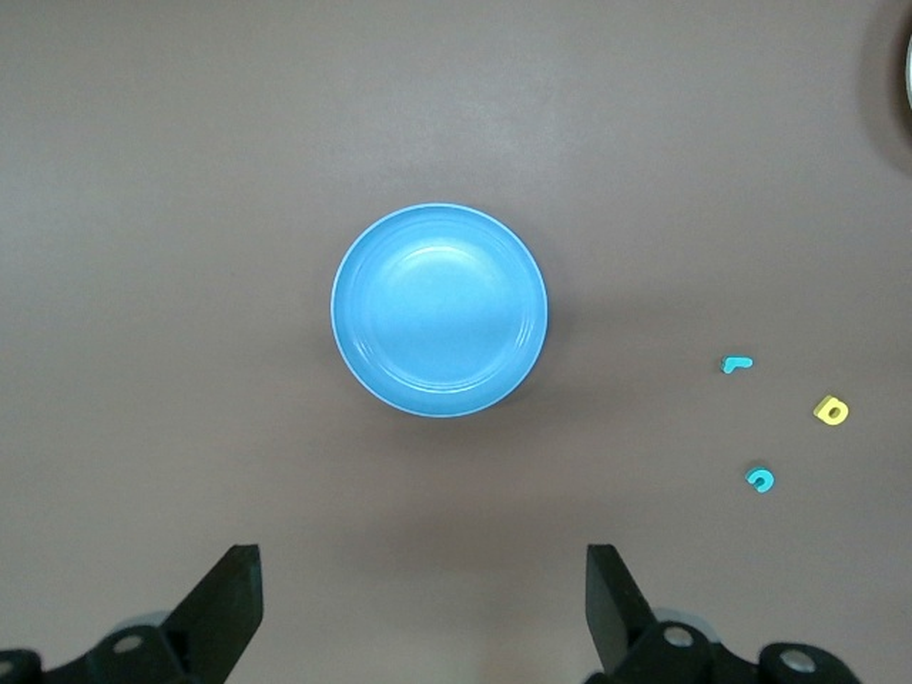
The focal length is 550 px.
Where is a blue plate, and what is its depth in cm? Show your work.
Pixel: (438, 291)
Edges: (331, 310), (546, 310)
Size in the image = 546 − 331 = 215 px
True size ≈ 19.6 cm
Distance = focal length × true size ÷ size in the image = 550 × 19.6 ÷ 215 = 50.1 cm
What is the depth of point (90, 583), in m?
0.62
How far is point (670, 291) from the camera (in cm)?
50.9
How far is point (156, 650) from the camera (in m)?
0.10
